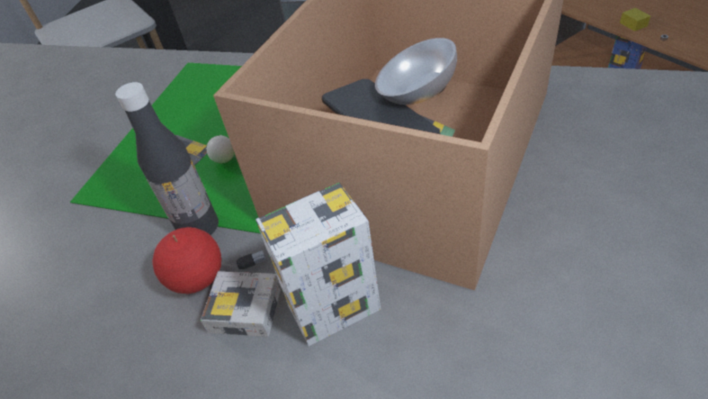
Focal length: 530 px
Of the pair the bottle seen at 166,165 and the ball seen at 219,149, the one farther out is the ball.
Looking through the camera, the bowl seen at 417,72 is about 26.4 inches away.
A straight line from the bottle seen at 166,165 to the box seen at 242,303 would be 7.4 inches long.
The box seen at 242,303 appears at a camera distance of 24.2 inches.
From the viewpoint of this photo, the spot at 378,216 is 23.8 inches away.
